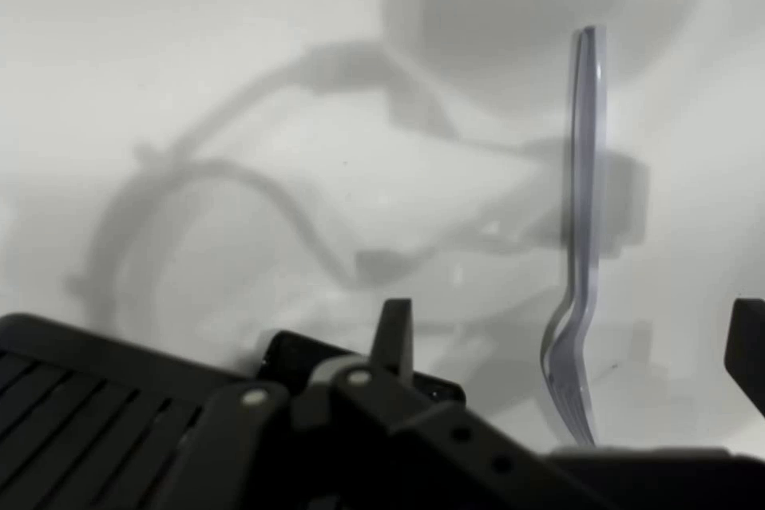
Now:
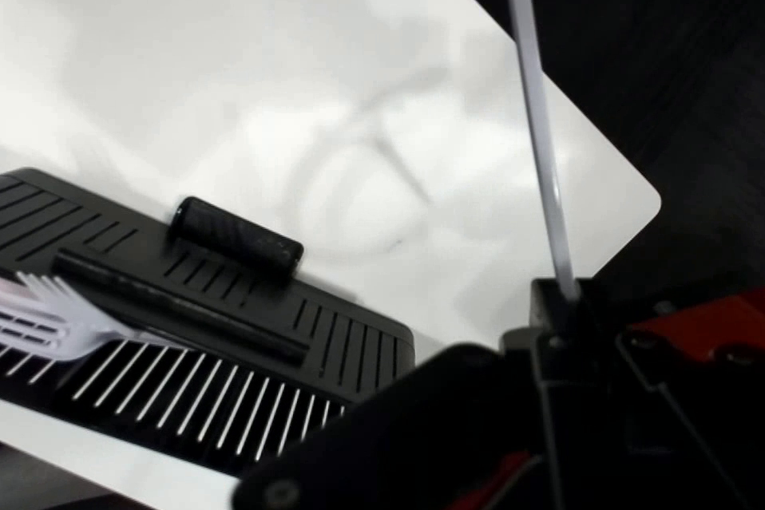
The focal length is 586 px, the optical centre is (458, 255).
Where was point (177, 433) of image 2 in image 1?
out of view
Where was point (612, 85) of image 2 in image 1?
hidden
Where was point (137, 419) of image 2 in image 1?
out of view
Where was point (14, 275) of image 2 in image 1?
out of view
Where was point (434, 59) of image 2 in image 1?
[675, 82]
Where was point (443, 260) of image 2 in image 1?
[678, 395]
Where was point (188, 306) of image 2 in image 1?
out of view
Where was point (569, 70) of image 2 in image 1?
hidden
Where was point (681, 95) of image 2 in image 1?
out of view
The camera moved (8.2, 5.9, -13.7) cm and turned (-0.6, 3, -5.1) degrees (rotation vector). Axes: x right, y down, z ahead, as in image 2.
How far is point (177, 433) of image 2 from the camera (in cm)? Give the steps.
In image 1: out of view, so can't triangulate
Estimated depth ≈ 28.6 cm
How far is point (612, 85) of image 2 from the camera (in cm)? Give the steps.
In image 1: hidden, so can't triangulate
Estimated depth ≈ 102.2 cm
